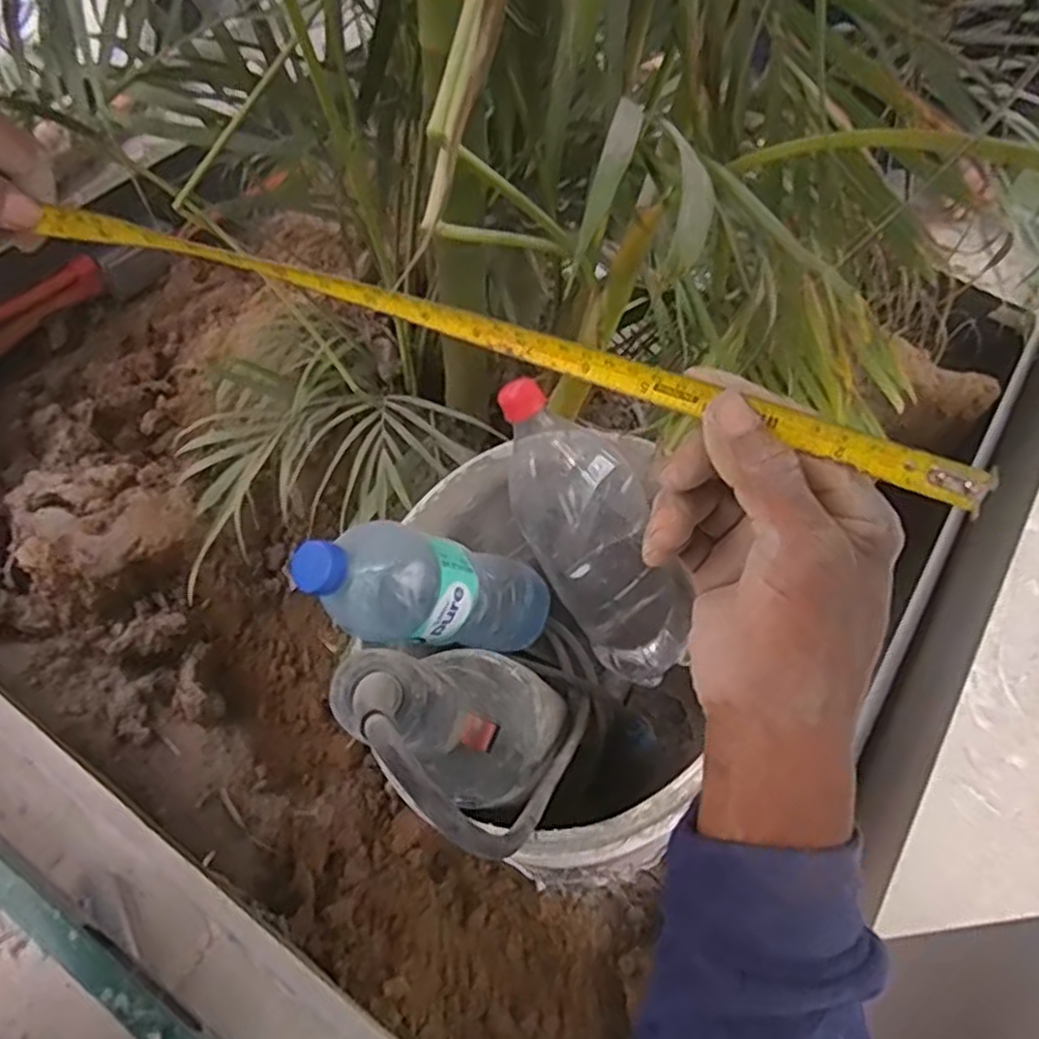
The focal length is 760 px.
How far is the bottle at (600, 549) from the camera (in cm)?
62.1
